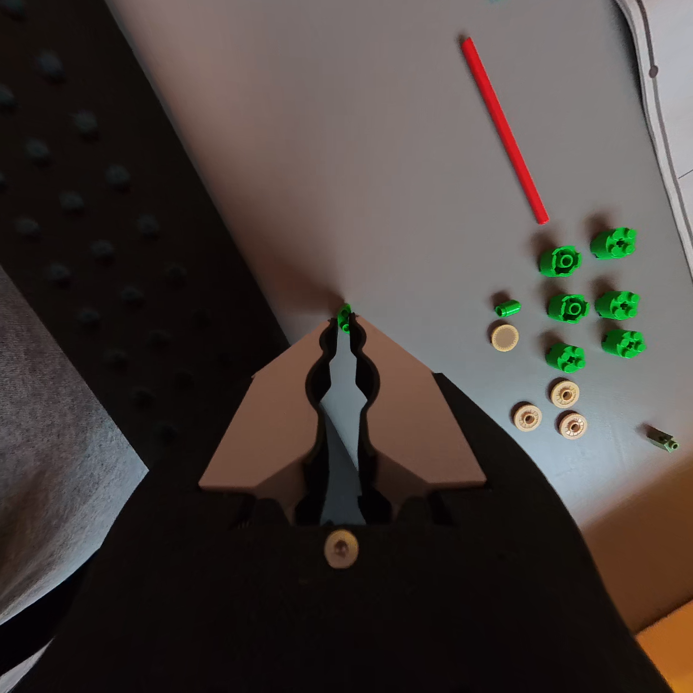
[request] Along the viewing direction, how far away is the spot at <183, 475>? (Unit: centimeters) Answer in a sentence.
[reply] From the lens, the spot at <183, 475> is about 6.6cm away.
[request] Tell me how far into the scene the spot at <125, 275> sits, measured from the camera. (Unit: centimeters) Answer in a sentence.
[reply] The distance between the lens and the spot at <125, 275> is 13.2cm.
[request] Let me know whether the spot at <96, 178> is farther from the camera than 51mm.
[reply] yes
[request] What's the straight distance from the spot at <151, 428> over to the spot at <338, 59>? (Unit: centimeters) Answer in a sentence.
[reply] The spot at <338, 59> lies at a distance from the spot at <151, 428> of about 20.3cm.
